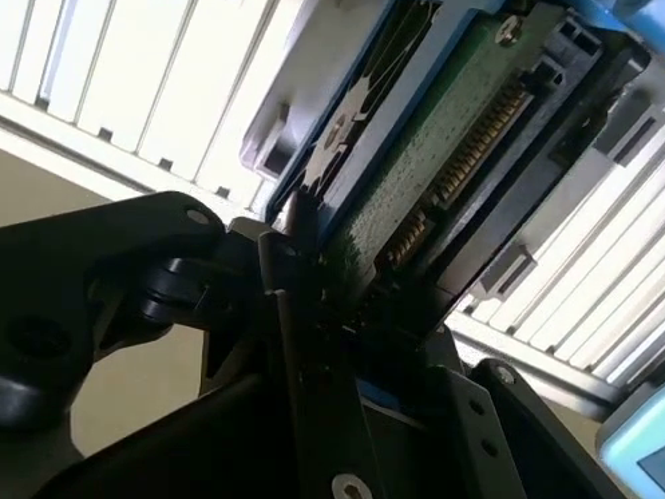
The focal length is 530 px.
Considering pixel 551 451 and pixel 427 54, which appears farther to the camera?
pixel 427 54

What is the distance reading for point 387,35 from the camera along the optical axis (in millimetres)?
170

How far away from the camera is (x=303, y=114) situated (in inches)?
12.24

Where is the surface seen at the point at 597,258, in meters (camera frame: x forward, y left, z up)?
(0.373, -0.185, -0.007)

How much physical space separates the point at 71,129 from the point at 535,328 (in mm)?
354

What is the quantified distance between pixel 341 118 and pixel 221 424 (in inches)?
4.73

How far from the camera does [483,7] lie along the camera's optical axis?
0.357 ft

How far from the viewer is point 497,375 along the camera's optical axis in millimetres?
116

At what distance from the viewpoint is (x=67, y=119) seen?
328 millimetres

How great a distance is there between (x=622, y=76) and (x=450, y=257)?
1.74 inches

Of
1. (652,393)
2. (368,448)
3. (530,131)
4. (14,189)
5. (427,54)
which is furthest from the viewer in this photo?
(652,393)

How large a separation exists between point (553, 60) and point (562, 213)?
277 millimetres

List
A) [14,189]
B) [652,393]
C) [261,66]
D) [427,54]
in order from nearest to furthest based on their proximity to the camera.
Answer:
[427,54] < [261,66] < [14,189] < [652,393]

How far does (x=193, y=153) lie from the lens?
0.339 m

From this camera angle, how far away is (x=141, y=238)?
0.316 feet

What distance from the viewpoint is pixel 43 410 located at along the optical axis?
6.3 centimetres

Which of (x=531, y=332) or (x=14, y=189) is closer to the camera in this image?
(x=14, y=189)

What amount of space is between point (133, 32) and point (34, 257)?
0.268 m

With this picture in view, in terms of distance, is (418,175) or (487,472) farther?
(418,175)

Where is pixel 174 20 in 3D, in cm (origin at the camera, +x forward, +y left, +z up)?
(30.2, 9.0, 13.1)

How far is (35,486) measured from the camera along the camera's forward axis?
5.9 cm

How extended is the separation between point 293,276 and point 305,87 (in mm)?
216

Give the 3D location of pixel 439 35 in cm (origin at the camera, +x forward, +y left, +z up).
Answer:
(12.4, -2.5, 4.9)
